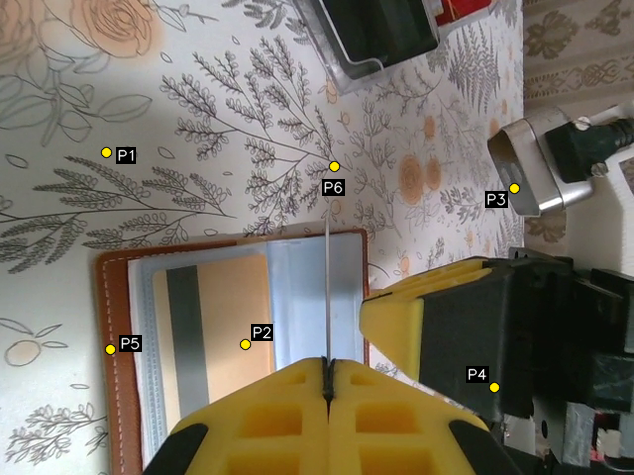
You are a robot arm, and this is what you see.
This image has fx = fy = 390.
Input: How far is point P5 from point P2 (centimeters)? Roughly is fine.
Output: About 5 cm apart.
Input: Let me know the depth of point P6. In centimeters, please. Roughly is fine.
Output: That's 23 cm.
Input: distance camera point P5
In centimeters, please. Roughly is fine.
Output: It's roughly 13 cm from the lens.
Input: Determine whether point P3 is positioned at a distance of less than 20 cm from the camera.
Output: Yes
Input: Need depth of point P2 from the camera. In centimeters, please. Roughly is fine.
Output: 17 cm, roughly.
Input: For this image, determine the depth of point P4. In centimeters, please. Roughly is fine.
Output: Looks like 15 cm.
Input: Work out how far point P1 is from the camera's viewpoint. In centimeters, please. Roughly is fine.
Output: Maybe 13 cm.
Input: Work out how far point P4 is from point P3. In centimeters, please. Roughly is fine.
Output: I get 9 cm.
